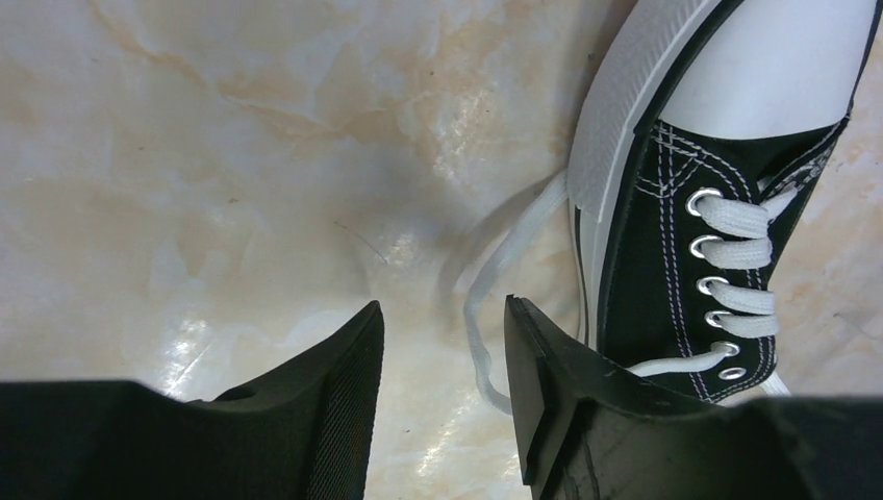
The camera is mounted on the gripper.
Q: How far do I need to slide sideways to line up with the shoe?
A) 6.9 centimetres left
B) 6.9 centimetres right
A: B
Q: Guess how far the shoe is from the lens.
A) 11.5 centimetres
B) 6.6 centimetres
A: A
